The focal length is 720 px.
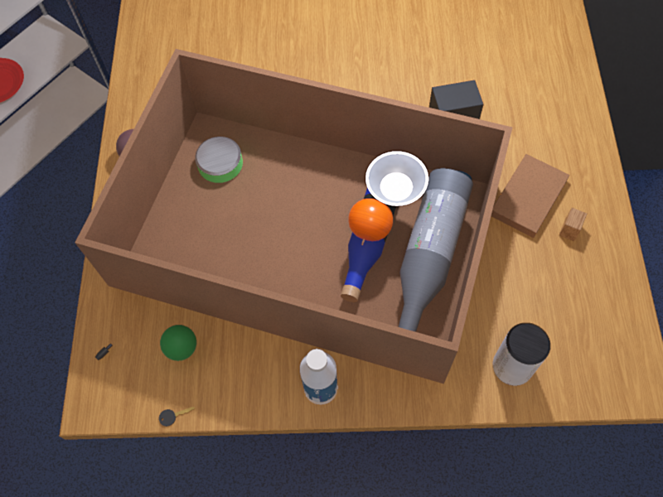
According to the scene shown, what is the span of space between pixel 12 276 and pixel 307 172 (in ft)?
4.127

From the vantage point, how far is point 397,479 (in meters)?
1.896

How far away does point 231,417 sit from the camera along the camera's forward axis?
1158 mm

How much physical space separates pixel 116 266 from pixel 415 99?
660mm

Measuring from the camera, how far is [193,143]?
1389mm

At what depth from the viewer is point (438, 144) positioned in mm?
1272

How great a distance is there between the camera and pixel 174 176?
135.8 cm

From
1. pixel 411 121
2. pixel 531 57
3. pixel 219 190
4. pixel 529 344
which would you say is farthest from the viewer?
pixel 531 57

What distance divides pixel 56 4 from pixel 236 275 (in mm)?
1892

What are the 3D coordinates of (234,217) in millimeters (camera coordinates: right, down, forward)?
(-176, -57, 1316)

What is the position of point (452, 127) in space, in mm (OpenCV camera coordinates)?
(203, -203, 1219)

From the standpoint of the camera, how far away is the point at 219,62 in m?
1.261

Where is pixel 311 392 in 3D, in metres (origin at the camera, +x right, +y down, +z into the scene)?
(-0.031, 0.220, 1.106)

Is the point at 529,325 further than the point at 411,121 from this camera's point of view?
No

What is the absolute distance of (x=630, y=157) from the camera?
2222 millimetres

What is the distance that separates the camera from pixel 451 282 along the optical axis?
124.8 cm

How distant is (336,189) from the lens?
133.6 centimetres

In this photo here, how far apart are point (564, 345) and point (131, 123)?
90.4cm

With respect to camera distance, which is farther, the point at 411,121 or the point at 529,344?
the point at 411,121

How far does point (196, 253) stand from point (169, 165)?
19.1cm

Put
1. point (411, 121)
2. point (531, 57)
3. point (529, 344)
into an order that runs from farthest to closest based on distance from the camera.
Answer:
point (531, 57), point (411, 121), point (529, 344)

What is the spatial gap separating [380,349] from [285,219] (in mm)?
326
